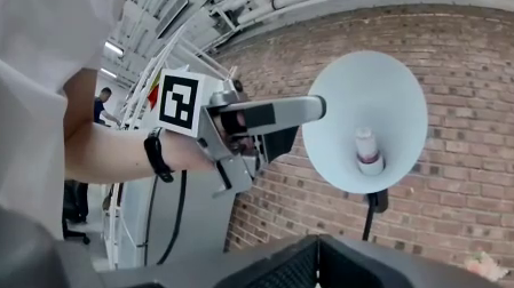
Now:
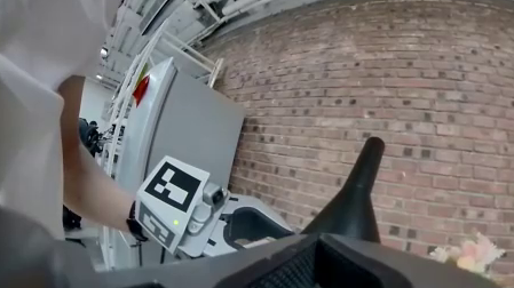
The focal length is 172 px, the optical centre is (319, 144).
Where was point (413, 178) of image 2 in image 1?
[421, 194]
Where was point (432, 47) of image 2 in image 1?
[443, 63]
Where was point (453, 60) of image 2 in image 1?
[464, 76]
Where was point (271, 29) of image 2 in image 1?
[285, 39]
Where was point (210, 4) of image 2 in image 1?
[226, 12]
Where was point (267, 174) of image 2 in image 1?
[275, 183]
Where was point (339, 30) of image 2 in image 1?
[351, 43]
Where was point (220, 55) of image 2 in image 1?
[234, 63]
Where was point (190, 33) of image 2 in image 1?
[205, 40]
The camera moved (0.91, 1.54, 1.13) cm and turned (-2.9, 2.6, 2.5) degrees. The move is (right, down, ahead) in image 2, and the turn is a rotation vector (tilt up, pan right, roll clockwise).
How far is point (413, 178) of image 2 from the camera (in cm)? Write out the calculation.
Same point in image 1: (421, 194)
Lens distortion: too large to triangulate
Depth ≈ 69.3 cm
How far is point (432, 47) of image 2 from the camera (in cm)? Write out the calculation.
Same point in image 1: (443, 63)
Lens distortion: too large to triangulate
Depth ≈ 78.1 cm
